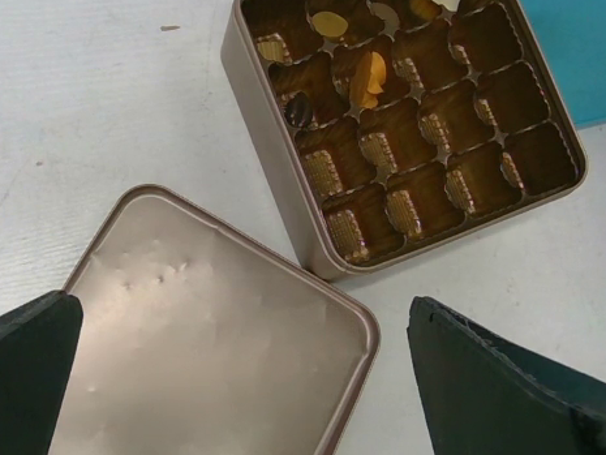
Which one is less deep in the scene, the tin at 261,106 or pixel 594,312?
tin at 261,106

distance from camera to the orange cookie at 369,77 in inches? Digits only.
13.9

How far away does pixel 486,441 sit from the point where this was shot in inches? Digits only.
3.9

